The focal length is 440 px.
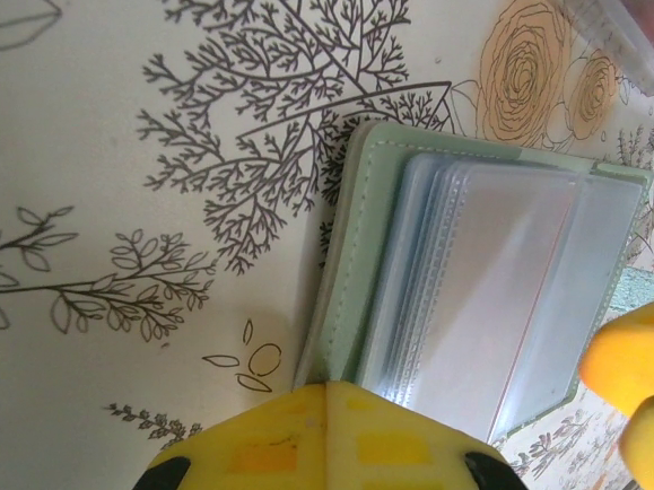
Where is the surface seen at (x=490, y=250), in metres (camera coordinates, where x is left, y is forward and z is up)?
(-0.037, 0.100, -0.001)

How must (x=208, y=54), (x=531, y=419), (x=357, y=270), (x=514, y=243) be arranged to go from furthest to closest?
(x=531, y=419)
(x=514, y=243)
(x=357, y=270)
(x=208, y=54)

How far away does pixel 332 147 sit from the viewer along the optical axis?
0.08 metres

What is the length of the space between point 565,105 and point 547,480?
0.738 feet

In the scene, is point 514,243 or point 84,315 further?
point 514,243

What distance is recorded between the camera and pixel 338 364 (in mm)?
91

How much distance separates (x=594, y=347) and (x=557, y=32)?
0.258 ft

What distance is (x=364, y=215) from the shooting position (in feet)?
0.27

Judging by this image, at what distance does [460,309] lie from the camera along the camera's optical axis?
10.1 cm

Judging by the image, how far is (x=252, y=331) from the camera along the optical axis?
0.08 m

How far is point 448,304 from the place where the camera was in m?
0.10

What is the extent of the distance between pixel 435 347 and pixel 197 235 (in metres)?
0.06

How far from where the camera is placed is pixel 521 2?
9.9cm

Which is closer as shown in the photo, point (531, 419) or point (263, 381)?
point (263, 381)

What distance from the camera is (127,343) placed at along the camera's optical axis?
0.07 m

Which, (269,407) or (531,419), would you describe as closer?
(269,407)

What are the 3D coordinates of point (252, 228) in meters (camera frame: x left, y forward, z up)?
(0.013, 0.074, 0.003)

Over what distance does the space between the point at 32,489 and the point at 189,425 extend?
0.02 metres

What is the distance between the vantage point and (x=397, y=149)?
0.266ft

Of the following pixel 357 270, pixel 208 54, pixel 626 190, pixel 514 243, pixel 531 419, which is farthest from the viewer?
pixel 531 419

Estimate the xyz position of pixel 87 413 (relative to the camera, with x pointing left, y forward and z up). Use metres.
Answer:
(0.037, 0.066, -0.026)

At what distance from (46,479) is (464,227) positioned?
0.08m
